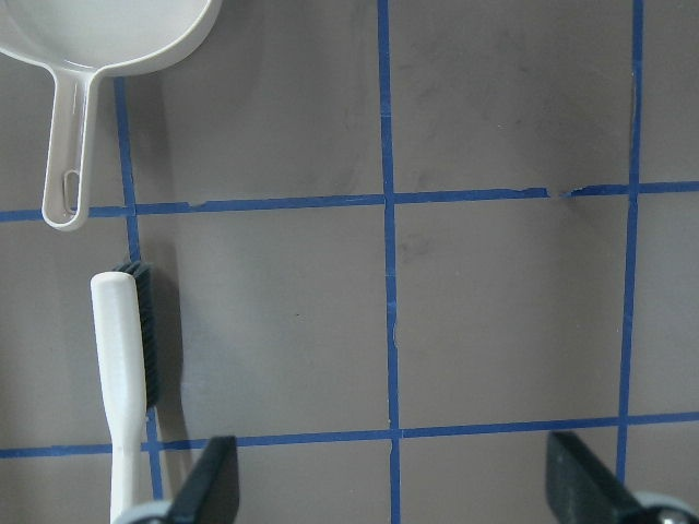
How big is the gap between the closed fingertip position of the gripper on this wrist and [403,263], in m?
0.34

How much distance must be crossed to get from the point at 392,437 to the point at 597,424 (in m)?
0.21

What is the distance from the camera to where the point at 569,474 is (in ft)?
0.43

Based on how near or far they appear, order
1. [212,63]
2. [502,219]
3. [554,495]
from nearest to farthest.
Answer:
[554,495], [212,63], [502,219]

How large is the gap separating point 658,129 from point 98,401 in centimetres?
60.6

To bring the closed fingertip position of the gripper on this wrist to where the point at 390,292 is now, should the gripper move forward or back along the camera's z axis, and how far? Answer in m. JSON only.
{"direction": "forward", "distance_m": 0.335}

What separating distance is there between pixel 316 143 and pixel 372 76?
80 millimetres

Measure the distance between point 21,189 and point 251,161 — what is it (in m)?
0.21

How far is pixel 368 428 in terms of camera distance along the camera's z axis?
0.52 m

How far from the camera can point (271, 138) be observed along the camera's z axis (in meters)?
0.47

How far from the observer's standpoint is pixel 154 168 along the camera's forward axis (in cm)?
47.0

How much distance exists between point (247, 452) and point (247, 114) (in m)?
0.34

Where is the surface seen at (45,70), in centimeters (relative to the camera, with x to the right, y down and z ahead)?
(-27.9, -16.9, 45.2)

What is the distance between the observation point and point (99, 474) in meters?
0.51

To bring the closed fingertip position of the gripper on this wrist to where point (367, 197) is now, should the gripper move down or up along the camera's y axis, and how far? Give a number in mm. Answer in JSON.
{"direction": "up", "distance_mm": 119}

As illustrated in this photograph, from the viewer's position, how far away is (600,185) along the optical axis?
0.49 meters

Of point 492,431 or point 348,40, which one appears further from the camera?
point 492,431

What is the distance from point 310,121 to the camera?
1.536 ft

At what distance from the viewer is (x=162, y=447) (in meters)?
0.51

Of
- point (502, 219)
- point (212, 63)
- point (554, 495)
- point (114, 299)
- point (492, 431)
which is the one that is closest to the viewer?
point (554, 495)

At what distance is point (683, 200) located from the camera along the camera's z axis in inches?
19.31

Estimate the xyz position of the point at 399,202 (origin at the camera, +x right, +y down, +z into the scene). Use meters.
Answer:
(0.041, -0.054, 0.482)

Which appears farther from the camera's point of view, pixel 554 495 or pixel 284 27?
pixel 284 27

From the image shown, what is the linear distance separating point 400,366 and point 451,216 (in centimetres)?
15.7

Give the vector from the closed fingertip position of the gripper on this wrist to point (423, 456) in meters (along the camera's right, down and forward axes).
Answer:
(0.059, 0.145, 0.362)

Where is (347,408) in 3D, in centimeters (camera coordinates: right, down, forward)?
(-0.8, 15.2, 51.1)

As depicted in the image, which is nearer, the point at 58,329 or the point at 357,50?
the point at 357,50
